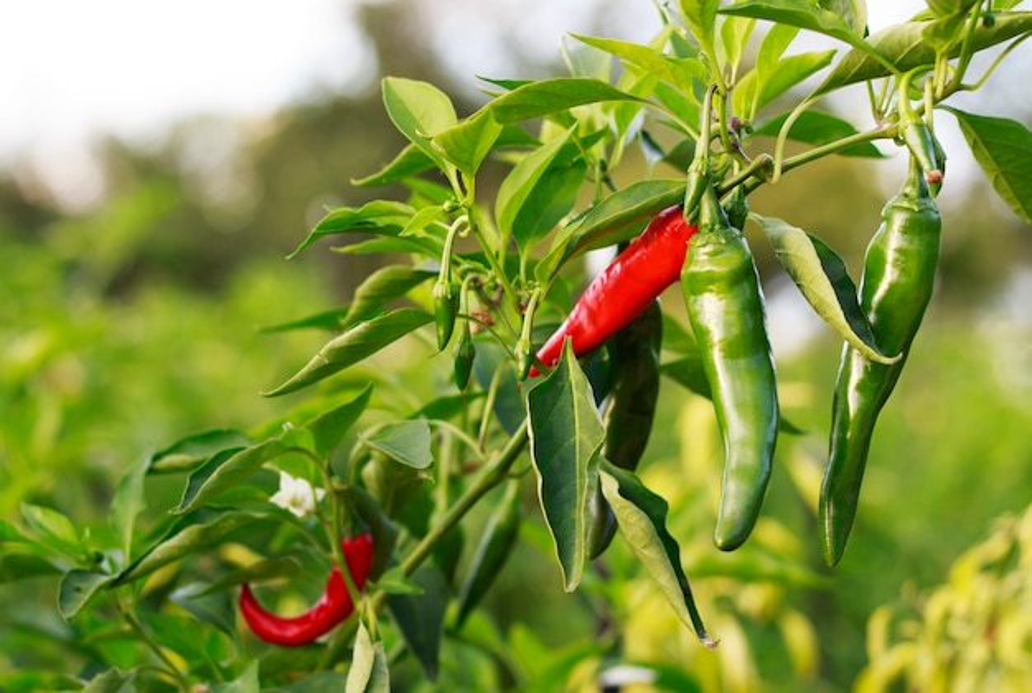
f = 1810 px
**Tell me if the red chili pepper seen at 623,286 is beyond 300 millimetres from the camera. Yes or no?**
Yes

**Can you measure the green chili pepper seen at 892,335 to the red chili pepper seen at 623,286?**
My estimate is 82 millimetres.

**please estimate depth for the green leaf seen at 566,459**
Depth: 517 millimetres.

**What's the range from the camera to the green chili pepper seen at 892,335?**
527 millimetres from the camera.

**Give me the depth of pixel 411,117.**
It's about 555 millimetres away.

**Please estimate how far the green leaf seen at 566,459 lies from pixel 727,146.**
About 103 millimetres apart.

**What distance is pixel 727,146 from the camera at?**
Roughly 529 millimetres.

**what depth is pixel 1022,159 at**
Estimated at 546 millimetres.

